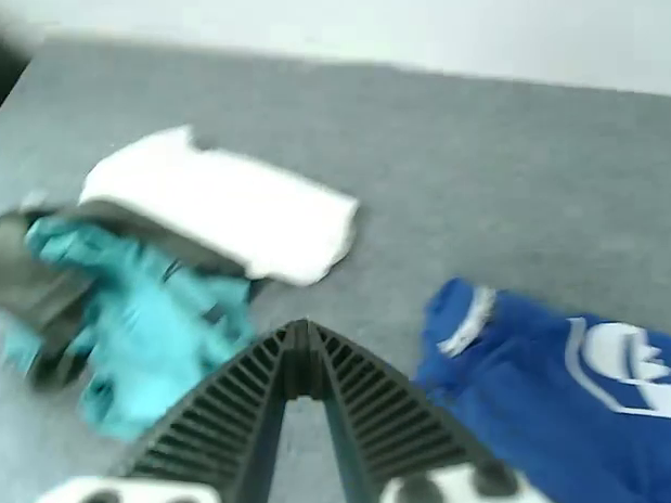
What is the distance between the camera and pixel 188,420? About 9.3 centimeters.
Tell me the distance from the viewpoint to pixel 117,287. About 35.1 centimeters.
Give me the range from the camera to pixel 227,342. About 33.2 centimeters.
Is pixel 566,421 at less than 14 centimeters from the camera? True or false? False.
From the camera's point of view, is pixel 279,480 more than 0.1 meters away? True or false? True.
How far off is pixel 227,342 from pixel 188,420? About 24.5 centimeters.
